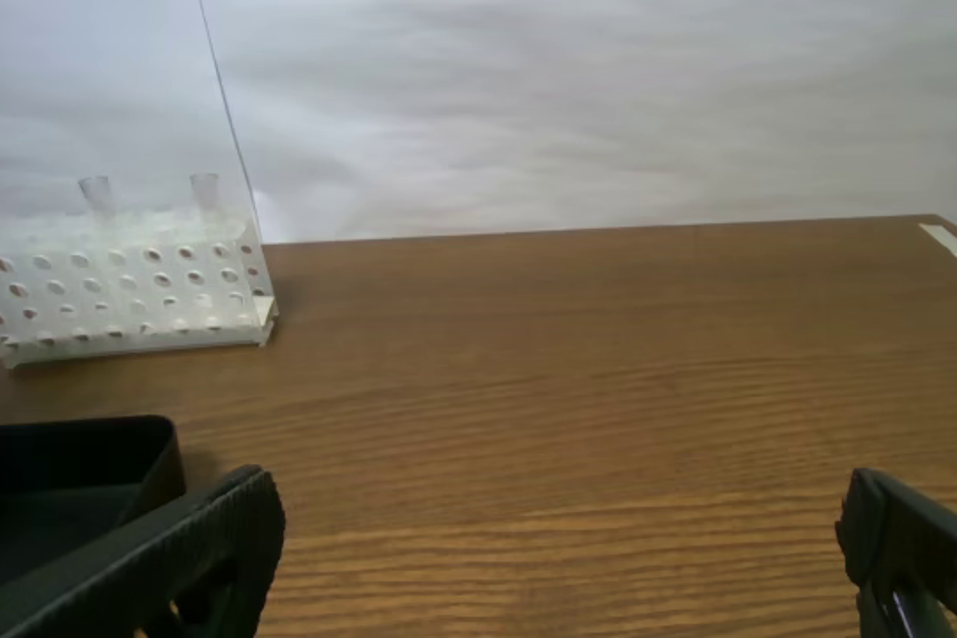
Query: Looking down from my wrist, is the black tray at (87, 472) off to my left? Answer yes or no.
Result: yes
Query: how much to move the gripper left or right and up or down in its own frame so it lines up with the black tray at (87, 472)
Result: 262 millimeters to the left, then 148 millimeters down
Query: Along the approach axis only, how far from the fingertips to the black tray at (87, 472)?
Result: 162 millimeters
